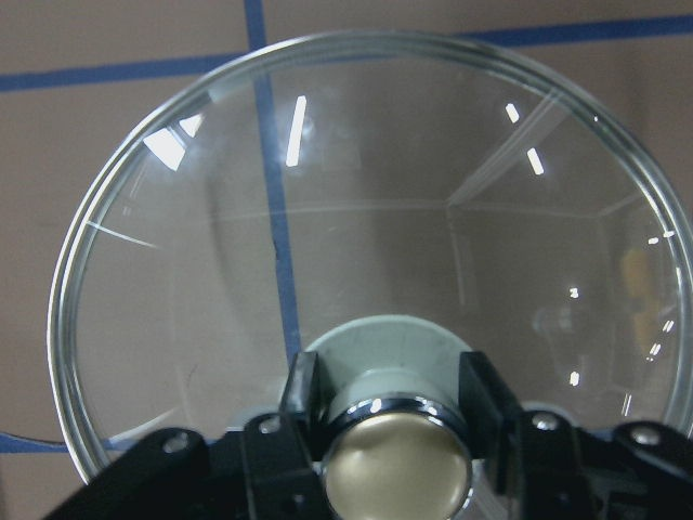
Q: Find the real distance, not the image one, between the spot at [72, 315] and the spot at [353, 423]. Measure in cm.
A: About 11.7 centimetres
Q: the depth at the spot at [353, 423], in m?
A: About 0.125 metres
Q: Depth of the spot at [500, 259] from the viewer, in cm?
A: About 29.5 centimetres
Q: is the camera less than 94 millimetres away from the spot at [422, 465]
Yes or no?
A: No
